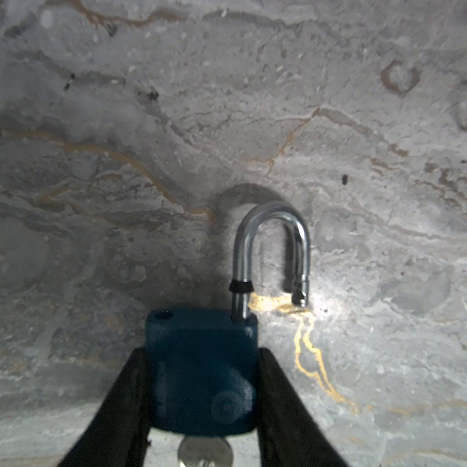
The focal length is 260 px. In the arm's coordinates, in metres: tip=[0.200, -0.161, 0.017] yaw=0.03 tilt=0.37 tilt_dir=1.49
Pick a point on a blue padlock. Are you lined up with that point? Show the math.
Blue padlock: pixel (201, 343)
Going straight down, the gripper lands at: (201, 369)
Error right in the picture: about -0.001 m
Error up in the picture: about 0.015 m
Picture right, in the arm's axes = (cos(yaw), sin(yaw)) = (cos(0.03), sin(0.03)) = (1.000, 0.030)
Picture up, in the arm's axes = (-sin(yaw), cos(yaw)) = (-0.030, 1.000)
Move = error right * picture right + error up * picture up = -0.001 * (1.000, 0.030) + 0.015 * (-0.030, 1.000) = (-0.001, 0.015) m
Goal = tip + move = (0.200, -0.161) + (-0.001, 0.015) = (0.199, -0.146) m
Length of the move = sqrt((-0.001)^2 + 0.015^2) = 0.015 m
Lined up (within 0.02 m)? 0.015 < 0.02, so yes
